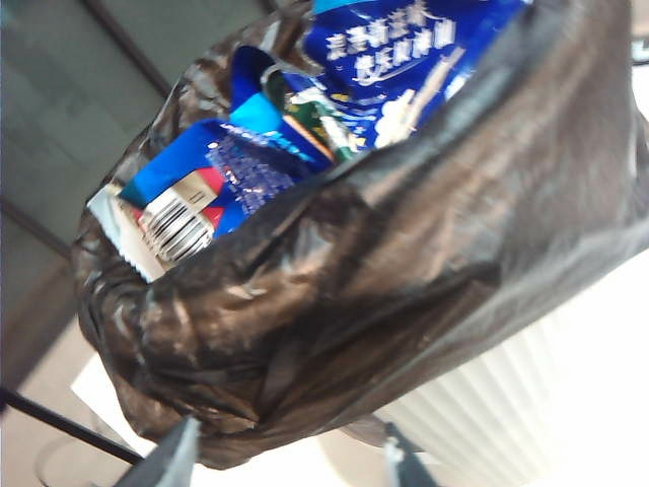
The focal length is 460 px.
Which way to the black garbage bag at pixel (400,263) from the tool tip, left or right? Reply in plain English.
In this image, the black garbage bag at pixel (400,263) sits on the gripper's right.
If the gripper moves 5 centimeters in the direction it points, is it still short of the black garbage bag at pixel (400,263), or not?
Nope
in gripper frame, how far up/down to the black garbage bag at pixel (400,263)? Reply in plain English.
The up/down offset of the black garbage bag at pixel (400,263) from the tool axis, in the gripper frame, is 2.2 centimeters up.
